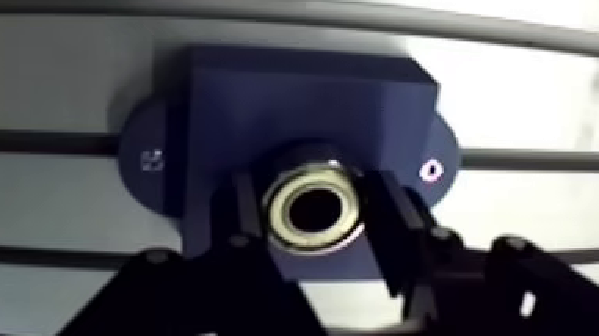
<question>Determine whether pixel column 596, row 35 is positioned at a distance of less than 10 centimetres from the camera.</question>
<answer>no</answer>
<question>Between pixel column 339, row 192 and pixel column 507, row 25, which is further from where the shot was taken?</question>
<answer>pixel column 507, row 25</answer>
<question>How far does pixel column 257, row 29 lie from the point of view of this shot? Round it. Say it as you would aloud.</question>
<answer>nineteen centimetres</answer>
